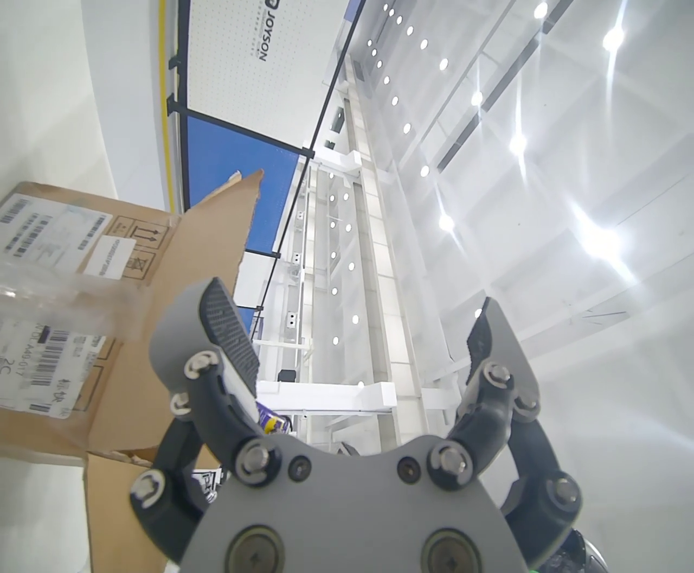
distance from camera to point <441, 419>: 4.459 m
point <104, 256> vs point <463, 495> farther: Point <104, 256>
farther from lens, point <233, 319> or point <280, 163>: Point <280, 163>
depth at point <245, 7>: 1.441 m
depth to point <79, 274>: 0.204 m
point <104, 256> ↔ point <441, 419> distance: 5.144 m
